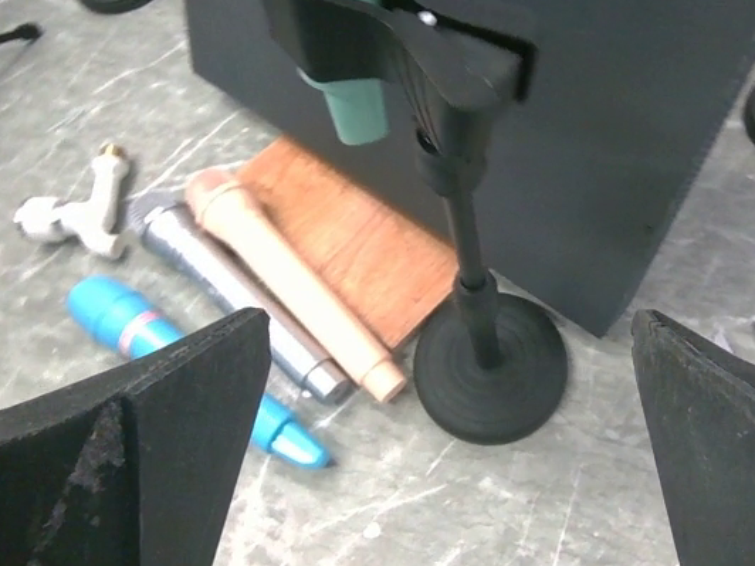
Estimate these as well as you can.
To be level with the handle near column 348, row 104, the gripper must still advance 8.9 centimeters.
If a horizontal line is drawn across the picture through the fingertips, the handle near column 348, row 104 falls above it.
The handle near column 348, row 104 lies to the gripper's left.
